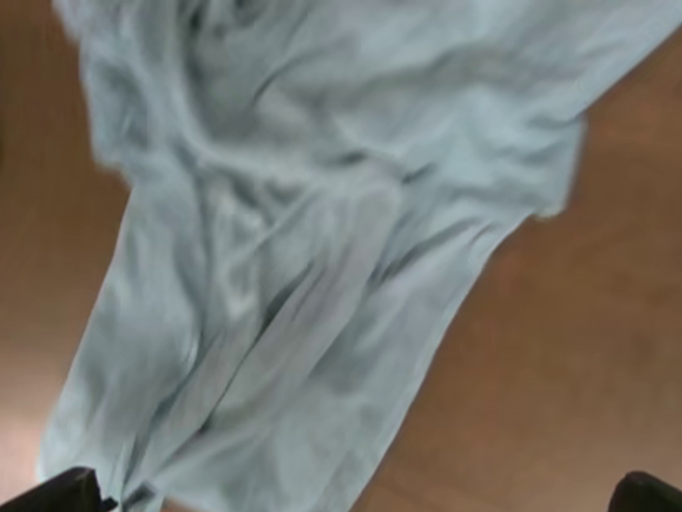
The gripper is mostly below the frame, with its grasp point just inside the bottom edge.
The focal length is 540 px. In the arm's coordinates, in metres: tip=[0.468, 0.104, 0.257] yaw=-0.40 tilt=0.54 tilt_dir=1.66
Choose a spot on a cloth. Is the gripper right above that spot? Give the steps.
Cloth: at (336, 136)
Going straight down, the gripper lands at: (471, 371)
Offset right in the image: about -0.089 m
Offset up in the image: about 0.159 m
Image right, in the arm's axes = (cos(yaw), sin(yaw)) = (cos(-0.40), sin(-0.40)) = (0.921, -0.389)
Image up, in the arm's axes = (-sin(yaw), cos(yaw)) = (0.389, 0.921)
Move = offset right * image right + offset up * image up = -0.089 * (0.921, -0.389) + 0.159 * (0.389, 0.921) = (-0.020, 0.181) m
Target = tip + move = (0.468, 0.104) + (-0.020, 0.181) = (0.448, 0.285) m
Length of the move = sqrt((-0.020)^2 + 0.181^2) = 0.182 m
Lined up (within 0.02 m)? 0.182 >= 0.02, so no
